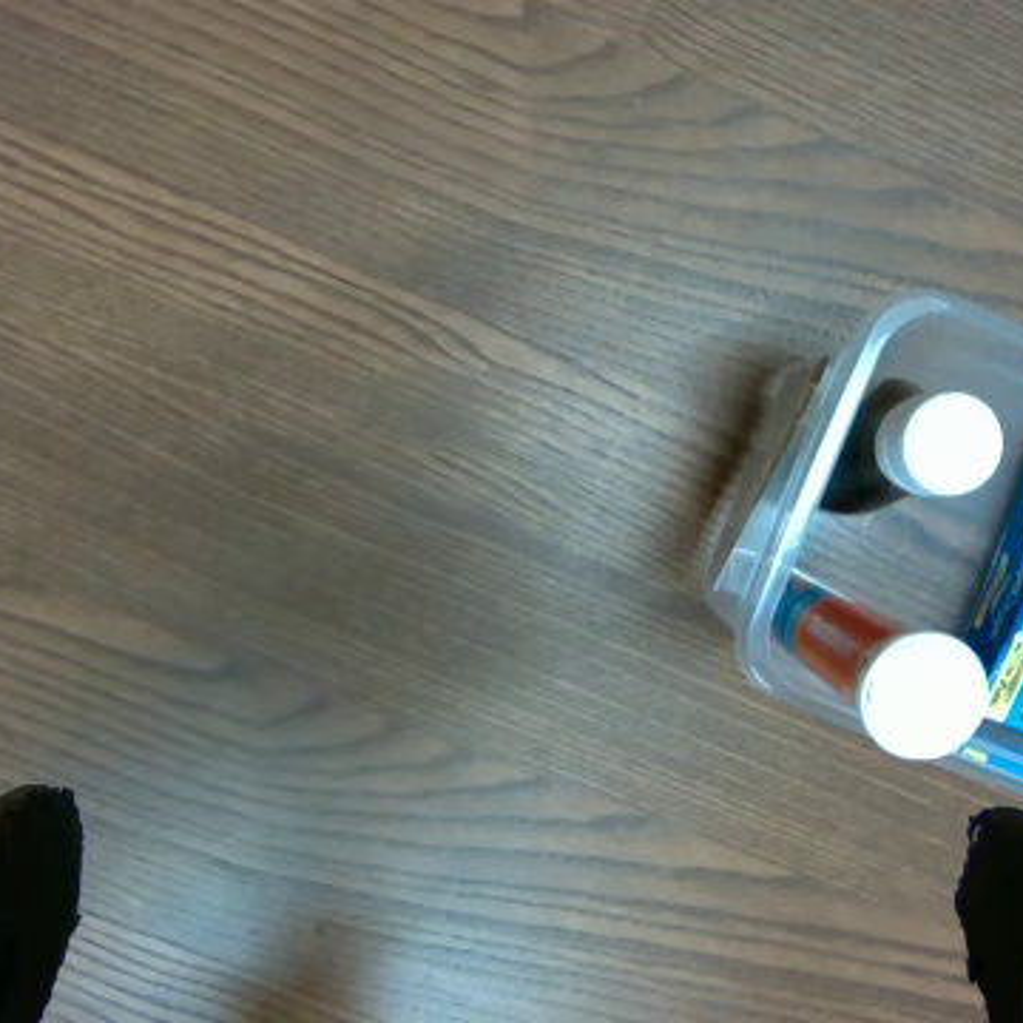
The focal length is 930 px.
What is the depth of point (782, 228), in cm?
36.9
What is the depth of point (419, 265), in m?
0.36
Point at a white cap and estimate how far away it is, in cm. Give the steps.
Position in the image: (922, 697)
Edges: (859, 694), (987, 694)
Size in the image = 987 - 859 = 128 px
Physical size ≈ 3.4 cm
Depth = focal length × physical size / size in the image = 930 × 3.4 / 128 = 24.7 cm
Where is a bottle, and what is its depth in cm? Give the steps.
Position in the image: (922, 450)
Edges: (846, 441), (993, 473)
Size in the image = √((993 - 846)² + (473 - 441)²) = 150 px
Physical size ≈ 4.6 cm
Depth = focal length × physical size / size in the image = 930 × 4.6 / 150 = 28.5 cm
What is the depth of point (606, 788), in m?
0.38
